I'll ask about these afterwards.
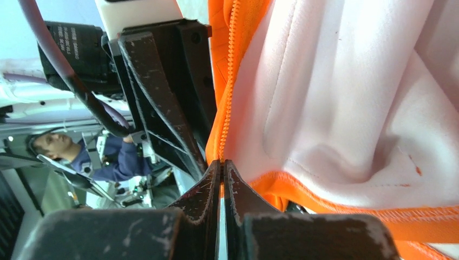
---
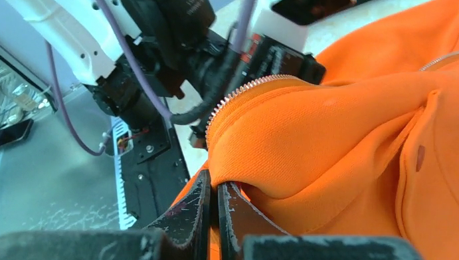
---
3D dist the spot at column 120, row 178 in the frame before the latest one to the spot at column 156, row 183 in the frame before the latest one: 1641 millimetres
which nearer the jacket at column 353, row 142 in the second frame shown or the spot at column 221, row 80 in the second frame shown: The jacket at column 353, row 142 in the second frame shown
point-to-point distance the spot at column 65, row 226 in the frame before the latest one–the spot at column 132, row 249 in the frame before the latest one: 10 millimetres
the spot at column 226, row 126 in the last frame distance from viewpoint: 134 millimetres
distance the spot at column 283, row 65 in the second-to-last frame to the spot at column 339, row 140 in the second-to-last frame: 65 millimetres
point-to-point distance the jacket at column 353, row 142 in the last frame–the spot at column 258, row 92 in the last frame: 57 millimetres
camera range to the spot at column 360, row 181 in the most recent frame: 149 millimetres
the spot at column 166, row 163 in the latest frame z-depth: 483 millimetres
